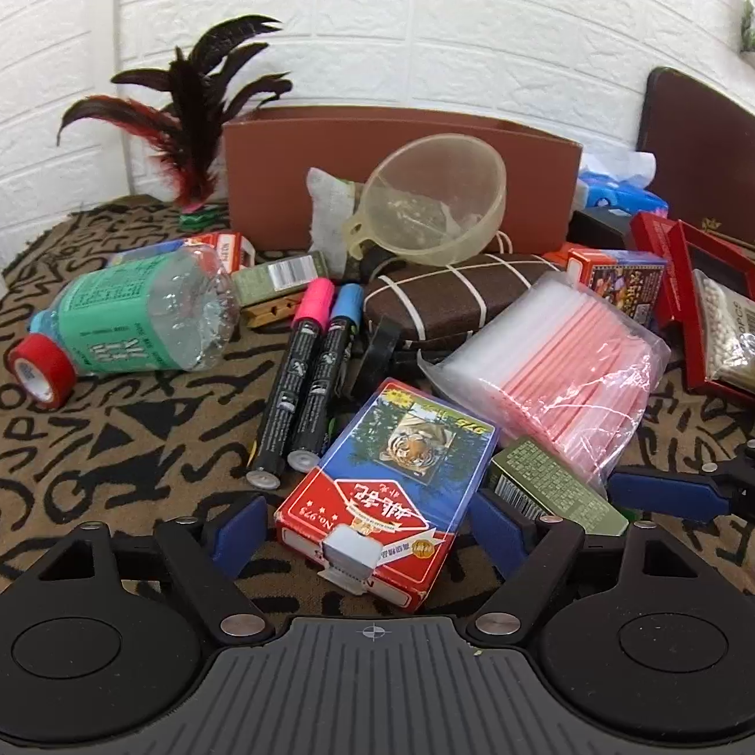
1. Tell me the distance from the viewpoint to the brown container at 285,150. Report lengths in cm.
26.8 cm.
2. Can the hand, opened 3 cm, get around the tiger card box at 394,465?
Nope.
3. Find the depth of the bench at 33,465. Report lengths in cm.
16.5 cm.
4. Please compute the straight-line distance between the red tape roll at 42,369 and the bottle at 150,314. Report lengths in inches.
3.5 in.
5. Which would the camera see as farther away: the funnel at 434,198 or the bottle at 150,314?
The funnel.
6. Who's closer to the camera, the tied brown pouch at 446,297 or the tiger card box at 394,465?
The tiger card box.
